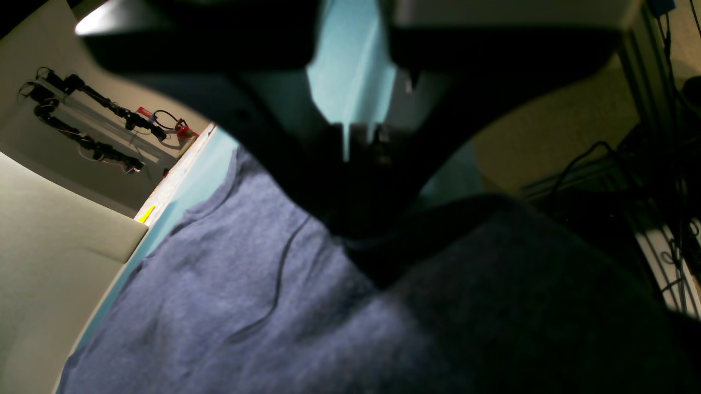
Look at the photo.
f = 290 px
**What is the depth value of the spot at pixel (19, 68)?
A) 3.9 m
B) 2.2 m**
B

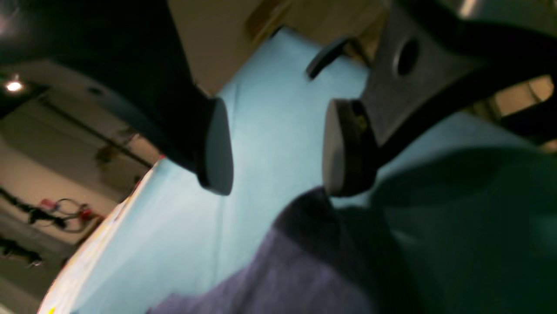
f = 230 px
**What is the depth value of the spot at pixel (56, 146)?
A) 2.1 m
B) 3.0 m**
B

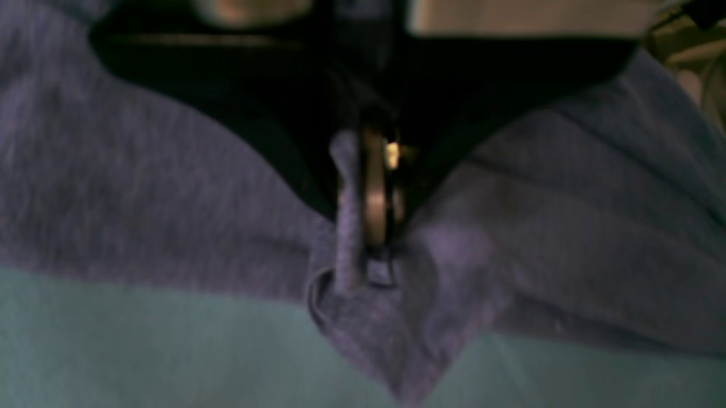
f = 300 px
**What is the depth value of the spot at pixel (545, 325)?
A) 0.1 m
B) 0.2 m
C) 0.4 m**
B

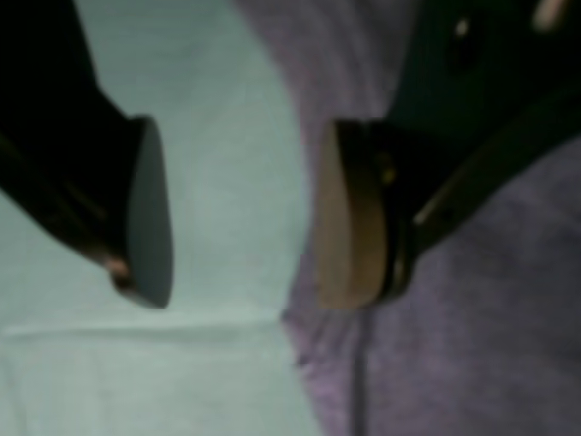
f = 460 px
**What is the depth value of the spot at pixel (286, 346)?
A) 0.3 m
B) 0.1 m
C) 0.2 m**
C

